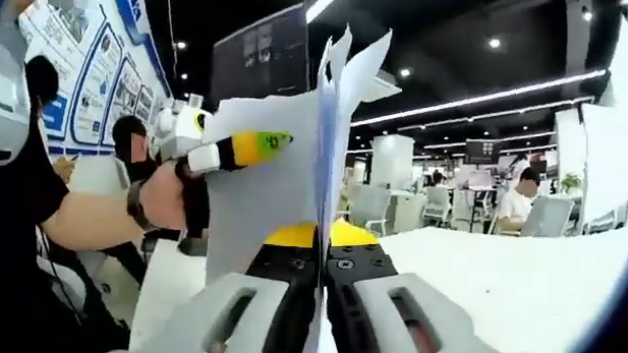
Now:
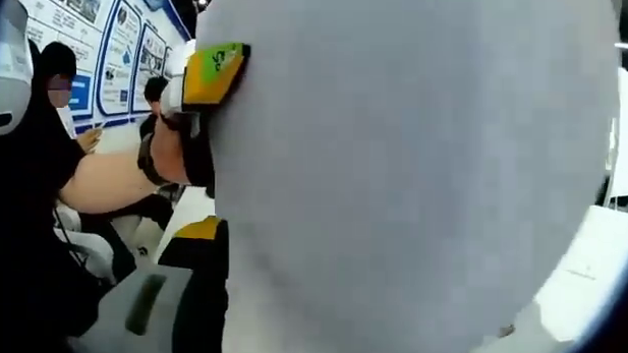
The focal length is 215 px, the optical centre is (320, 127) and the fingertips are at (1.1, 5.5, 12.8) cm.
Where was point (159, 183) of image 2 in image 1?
[147, 230]
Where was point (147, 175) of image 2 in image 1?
[137, 222]
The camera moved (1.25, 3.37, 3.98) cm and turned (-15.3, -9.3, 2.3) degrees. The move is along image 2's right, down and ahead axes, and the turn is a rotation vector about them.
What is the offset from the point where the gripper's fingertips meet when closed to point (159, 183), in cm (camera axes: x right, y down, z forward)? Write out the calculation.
Match in image 1: (147, 230)
Lens distortion: too large to triangulate
Depth ≈ 19.8 cm
Right of the camera ≈ -19.4 cm
Down from the camera ≈ 6.8 cm
From the fingertips = (right, down, depth) - fingertips = (-19.4, 6.8, 19.8) - (1.1, 5.5, 12.8) = (-20.5, 1.3, 7.0) cm
Between the fingers? no
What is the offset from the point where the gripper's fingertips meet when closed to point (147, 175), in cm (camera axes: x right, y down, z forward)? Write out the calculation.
Match in image 1: (137, 222)
Lens distortion: too large to triangulate
Depth ≈ 18.7 cm
Right of the camera ≈ -20.5 cm
Down from the camera ≈ 5.7 cm
From the fingertips = (right, down, depth) - fingertips = (-20.5, 5.7, 18.7) - (1.1, 5.5, 12.8) = (-21.6, 0.2, 5.9) cm
Between the fingers? no
